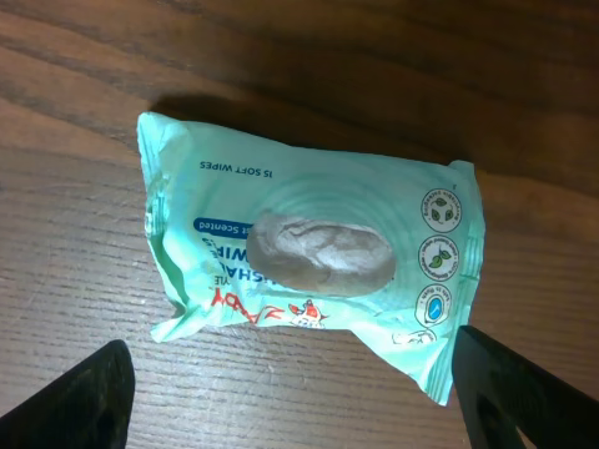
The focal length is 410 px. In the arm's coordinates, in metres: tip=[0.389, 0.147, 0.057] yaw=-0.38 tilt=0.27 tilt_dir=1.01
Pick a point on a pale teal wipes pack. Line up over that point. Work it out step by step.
Pale teal wipes pack: pixel (225, 175)
Going straight down, the gripper lands at: (278, 321)
Gap right in the picture ≈ -0.017 m
Gap up in the picture ≈ 0.044 m
Picture right, in the arm's axes = (cos(yaw), sin(yaw)) = (cos(-0.38), sin(-0.38)) = (0.929, -0.371)
Picture up, in the arm's axes = (-sin(yaw), cos(yaw)) = (0.371, 0.929)
Move = gap right × picture right + gap up × picture up = -0.017 × (0.929, -0.371) + 0.044 × (0.371, 0.929) = (0.001, 0.047) m
Target = tip + move = (0.389, 0.147) + (0.001, 0.047) = (0.390, 0.194) m
Length of the move = √(0.001² + 0.047²) = 0.047 m
Lined up before the move (within 0.02 m)? 0.047 ≥ 0.02, so no
